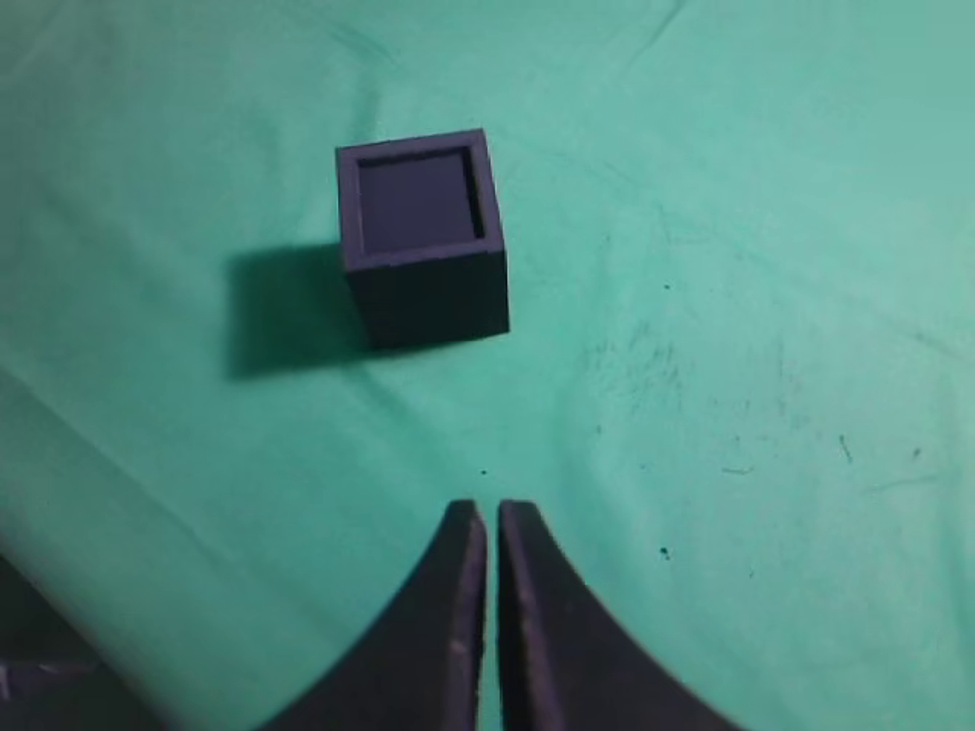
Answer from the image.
Edge to edge, how wide is the dark box, in cm? Number only. -> 7.8
The green cloth @ x=732, y=229 is how far from the dark box @ x=422, y=235, in cm? Number only. -> 20.0
Give the true size of the dark box along its longest axis. Give it in cm. Number only. -> 11.3
Need to know the nearer one: the green cloth or the dark box. -> dark box
